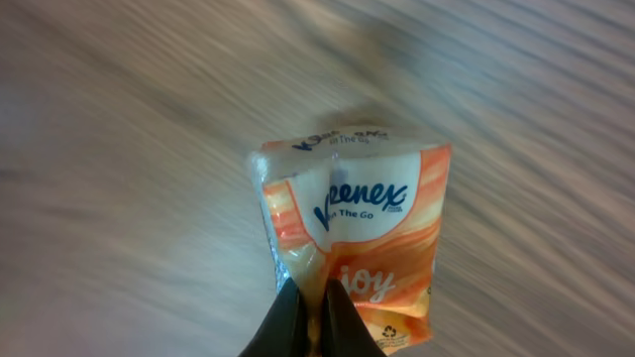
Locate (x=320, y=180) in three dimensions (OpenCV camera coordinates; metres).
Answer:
(0.001, 0.000, 0.088)

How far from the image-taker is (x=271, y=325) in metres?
0.066

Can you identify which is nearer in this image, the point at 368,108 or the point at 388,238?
the point at 388,238

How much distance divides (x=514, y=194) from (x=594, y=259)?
0.049 meters

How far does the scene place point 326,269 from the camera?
87 mm

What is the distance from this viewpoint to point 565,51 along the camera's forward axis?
0.131 meters

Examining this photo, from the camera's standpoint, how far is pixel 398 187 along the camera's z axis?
0.099 metres

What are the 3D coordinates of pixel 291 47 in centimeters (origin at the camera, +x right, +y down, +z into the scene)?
(-1.2, -5.9, 14.6)

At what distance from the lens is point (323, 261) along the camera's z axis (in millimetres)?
86

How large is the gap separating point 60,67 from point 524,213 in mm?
240

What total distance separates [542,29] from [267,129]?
12.3 cm

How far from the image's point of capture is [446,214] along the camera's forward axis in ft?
0.510

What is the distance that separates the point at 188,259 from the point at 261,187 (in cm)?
12.1

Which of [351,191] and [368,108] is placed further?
[368,108]

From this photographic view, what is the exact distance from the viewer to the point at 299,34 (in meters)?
0.144

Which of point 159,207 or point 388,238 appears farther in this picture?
point 159,207

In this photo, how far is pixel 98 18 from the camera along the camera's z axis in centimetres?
15.6
